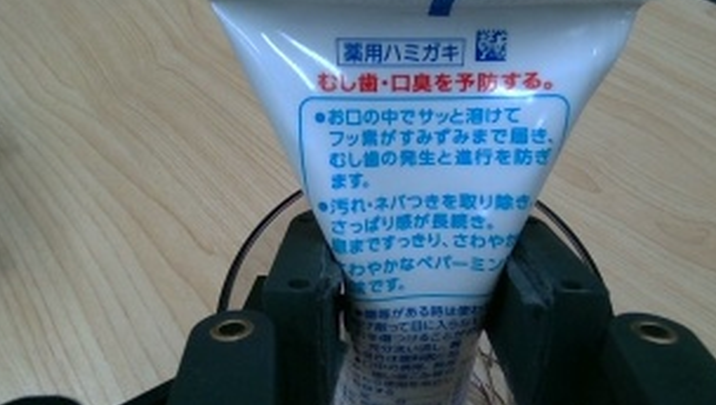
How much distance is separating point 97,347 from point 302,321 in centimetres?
16.8

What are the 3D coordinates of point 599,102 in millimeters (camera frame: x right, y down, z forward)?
(129, -53, 272)

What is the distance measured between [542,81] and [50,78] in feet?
1.05

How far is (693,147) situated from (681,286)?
0.08 metres

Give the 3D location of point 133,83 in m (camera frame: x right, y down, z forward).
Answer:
(-0.130, -0.068, 0.302)

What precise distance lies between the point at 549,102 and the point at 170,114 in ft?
0.81

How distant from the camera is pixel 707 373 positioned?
0.06 m

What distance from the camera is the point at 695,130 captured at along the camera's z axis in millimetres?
256

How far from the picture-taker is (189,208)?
0.24 m

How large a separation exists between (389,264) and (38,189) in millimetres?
241

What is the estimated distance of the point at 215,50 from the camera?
0.32 m

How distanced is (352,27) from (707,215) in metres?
0.22

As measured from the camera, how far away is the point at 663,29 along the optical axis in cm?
30.6

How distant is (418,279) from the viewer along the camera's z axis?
0.269ft

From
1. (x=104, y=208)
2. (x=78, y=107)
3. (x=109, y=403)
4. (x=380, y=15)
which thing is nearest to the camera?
(x=380, y=15)

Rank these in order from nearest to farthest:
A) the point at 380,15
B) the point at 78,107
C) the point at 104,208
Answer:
the point at 380,15
the point at 104,208
the point at 78,107

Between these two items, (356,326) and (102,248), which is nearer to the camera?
(356,326)

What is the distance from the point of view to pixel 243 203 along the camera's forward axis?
0.24 metres

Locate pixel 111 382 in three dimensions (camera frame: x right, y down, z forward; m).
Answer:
(-0.095, 0.070, 0.195)

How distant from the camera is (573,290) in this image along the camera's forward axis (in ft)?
0.24

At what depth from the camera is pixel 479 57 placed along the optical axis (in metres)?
0.07

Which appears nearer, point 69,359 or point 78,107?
point 69,359
